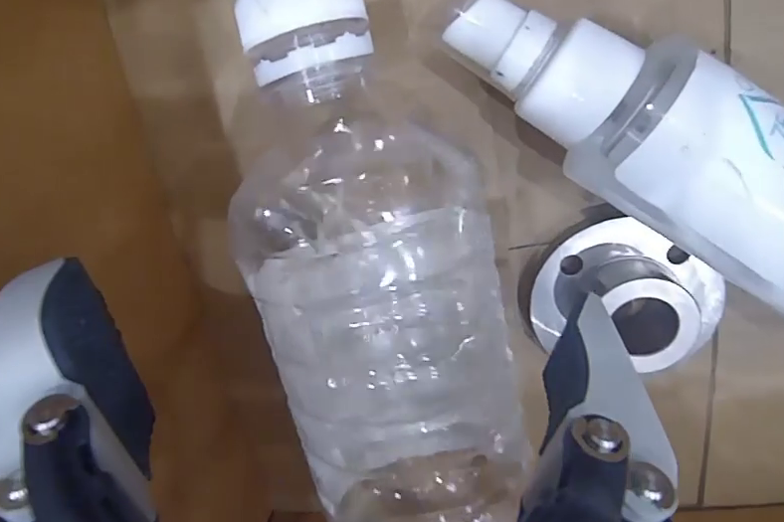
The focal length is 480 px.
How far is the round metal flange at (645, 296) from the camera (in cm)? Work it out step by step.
True span ≈ 5.9 cm
Edge pixels: (537, 272), (722, 314)
Span in pixels = √((722 − 537)² + (314 − 272)²) = 190 px
Depth = focal length × true span / span in pixels = 480 × 5.9 / 190 = 14.9 cm
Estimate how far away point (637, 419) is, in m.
0.087
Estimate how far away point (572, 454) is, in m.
0.079
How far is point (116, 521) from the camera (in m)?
0.071
